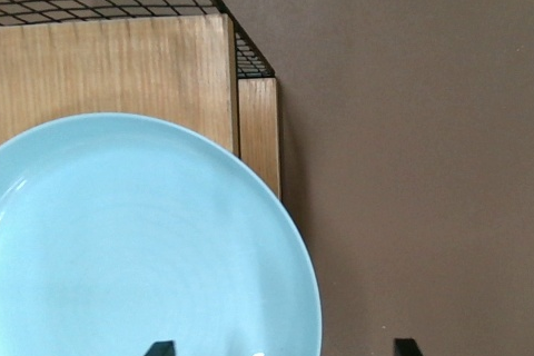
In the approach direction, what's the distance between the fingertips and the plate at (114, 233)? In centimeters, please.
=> 4.6 centimeters
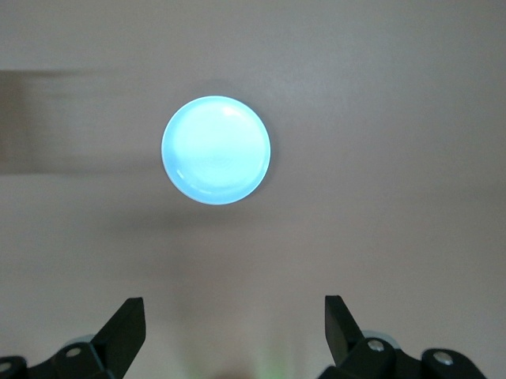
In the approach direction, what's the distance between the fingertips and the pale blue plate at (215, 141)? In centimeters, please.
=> 38.3 centimeters
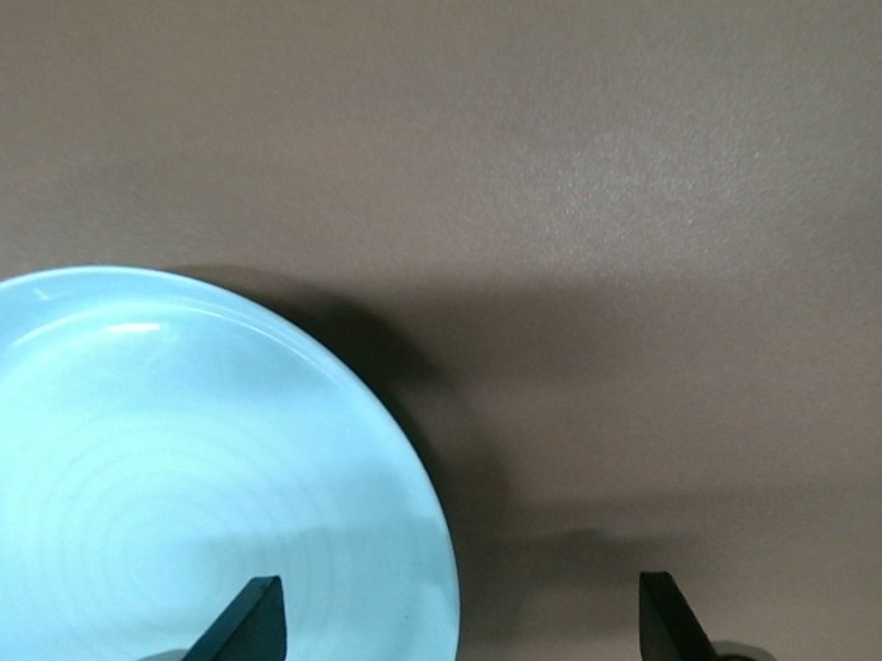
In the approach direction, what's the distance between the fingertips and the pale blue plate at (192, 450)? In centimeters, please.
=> 2.1 centimeters
